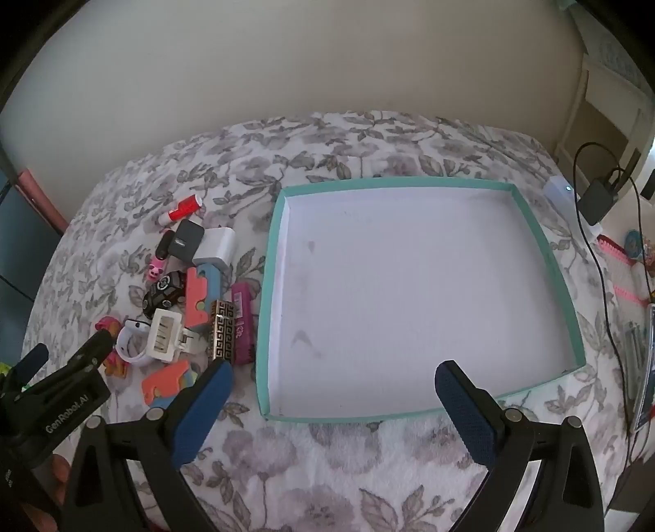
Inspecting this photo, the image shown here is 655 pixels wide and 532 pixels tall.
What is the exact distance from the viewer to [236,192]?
1.038 ft

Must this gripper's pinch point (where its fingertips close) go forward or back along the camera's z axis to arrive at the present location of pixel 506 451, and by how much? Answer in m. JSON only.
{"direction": "back", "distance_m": 0.082}

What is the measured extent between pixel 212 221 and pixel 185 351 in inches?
6.86

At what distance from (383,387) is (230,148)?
45.5 centimetres

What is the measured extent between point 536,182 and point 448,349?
0.326 m

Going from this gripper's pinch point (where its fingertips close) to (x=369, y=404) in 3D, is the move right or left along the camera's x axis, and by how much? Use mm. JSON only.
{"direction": "right", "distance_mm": 28}

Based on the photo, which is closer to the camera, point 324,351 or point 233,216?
point 324,351

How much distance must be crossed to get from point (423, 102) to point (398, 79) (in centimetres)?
7.1

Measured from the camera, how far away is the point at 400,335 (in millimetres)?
202

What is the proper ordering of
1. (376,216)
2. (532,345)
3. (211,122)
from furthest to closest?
(211,122)
(376,216)
(532,345)

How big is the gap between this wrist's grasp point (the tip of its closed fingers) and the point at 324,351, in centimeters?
7.7

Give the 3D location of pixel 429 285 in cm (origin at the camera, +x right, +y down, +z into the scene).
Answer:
(8.8, -0.2, 21.8)

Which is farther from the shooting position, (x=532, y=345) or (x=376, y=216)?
(x=376, y=216)

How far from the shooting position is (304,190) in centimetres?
26.2

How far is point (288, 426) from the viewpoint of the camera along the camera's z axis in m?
0.180

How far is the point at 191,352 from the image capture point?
21.8cm

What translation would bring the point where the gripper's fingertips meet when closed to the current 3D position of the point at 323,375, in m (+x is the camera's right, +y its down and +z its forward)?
(-0.008, 0.034, 0.067)

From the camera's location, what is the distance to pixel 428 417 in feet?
0.560

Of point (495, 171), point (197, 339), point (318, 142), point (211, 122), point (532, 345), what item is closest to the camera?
point (532, 345)

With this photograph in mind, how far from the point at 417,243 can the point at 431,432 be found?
175mm

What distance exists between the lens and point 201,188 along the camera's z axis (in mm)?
338

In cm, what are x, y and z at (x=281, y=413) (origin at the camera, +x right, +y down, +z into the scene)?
(-4.1, 10.2, 18.5)

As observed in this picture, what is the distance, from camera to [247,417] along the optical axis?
187 millimetres

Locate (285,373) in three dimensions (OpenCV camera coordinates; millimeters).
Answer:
(-39, 71, 200)

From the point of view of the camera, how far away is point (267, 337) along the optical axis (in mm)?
197

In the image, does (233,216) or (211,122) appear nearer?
(233,216)

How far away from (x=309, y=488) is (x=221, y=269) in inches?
8.96
